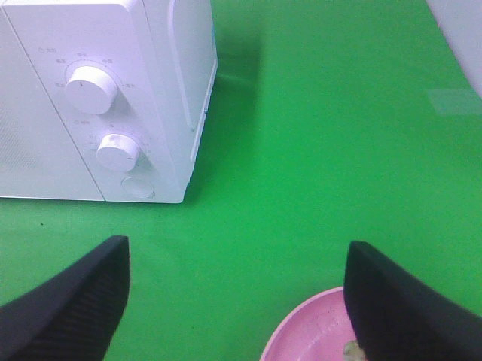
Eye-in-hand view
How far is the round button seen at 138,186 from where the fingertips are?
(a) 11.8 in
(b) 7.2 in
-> a
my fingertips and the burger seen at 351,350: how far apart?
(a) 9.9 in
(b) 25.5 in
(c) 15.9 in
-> a
